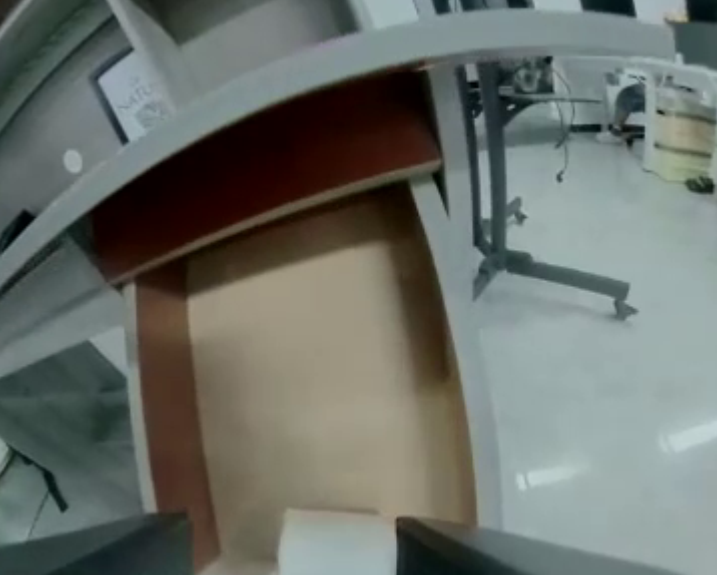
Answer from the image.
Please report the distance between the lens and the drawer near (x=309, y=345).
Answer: The camera is 193 mm from the drawer near (x=309, y=345).
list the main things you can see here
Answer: open drawer, white object, gripper fingers, wheeled stand, shelf, framed print, shiny floor
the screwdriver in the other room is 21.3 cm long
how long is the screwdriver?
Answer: the screwdriver is 21.3 cm long.
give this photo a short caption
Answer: looking down into an open wooden drawer
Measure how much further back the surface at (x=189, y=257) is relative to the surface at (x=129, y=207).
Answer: 74 mm.
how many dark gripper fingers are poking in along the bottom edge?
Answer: there are two, one on each side.
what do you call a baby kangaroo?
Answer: a joey
